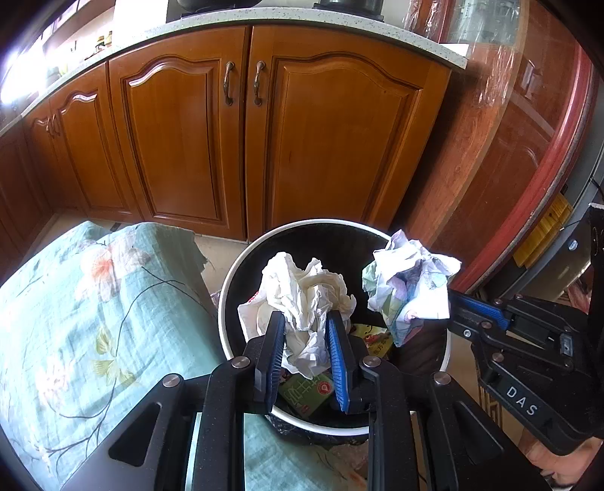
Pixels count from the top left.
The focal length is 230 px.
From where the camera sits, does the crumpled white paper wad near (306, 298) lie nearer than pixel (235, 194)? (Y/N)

Y

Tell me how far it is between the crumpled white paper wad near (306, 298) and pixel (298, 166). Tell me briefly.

roughly 15.4 in

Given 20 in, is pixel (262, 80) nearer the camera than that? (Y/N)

Y

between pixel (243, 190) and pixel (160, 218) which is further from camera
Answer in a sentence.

That's pixel (160, 218).

